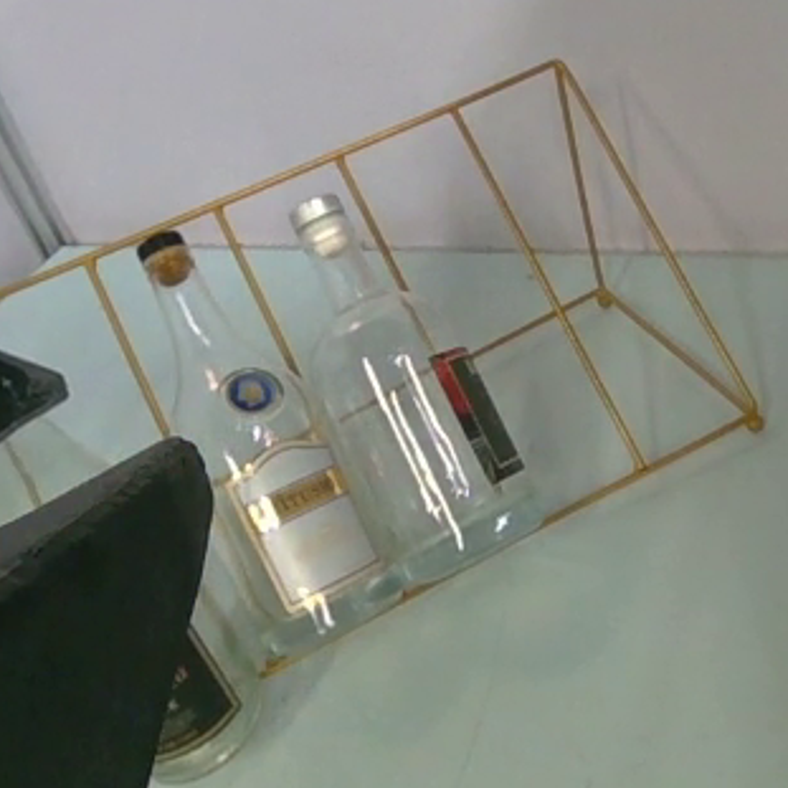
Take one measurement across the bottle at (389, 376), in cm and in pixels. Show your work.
Physical size ≈ 23.5 cm
Endpoints: (302, 202), (480, 558)
Size in pixels = √((480 - 302)² + (558 - 202)²) = 398 px
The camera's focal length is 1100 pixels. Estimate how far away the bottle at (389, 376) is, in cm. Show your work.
Depth = focal length · physical size / size in pixels = 1100 · 23.5 / 398 = 64.9 cm
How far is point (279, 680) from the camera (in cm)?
64.4
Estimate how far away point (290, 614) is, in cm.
58.9
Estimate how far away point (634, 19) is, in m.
0.822
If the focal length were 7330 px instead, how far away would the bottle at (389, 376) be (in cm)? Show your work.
Depth = focal length · physical size / size in pixels = 7330 · 23.5 / 398 = 432.8 cm
